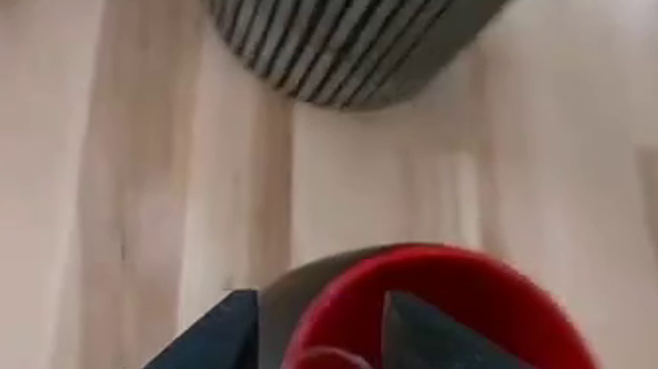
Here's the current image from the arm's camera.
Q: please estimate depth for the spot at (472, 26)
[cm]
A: 25.2 cm
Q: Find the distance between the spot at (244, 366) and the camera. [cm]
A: 8.0 cm
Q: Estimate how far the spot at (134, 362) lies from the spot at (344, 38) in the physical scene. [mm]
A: 144 mm
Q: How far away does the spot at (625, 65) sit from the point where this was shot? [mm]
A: 366 mm
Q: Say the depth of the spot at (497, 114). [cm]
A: 32.5 cm
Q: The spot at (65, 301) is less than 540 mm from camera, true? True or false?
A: true
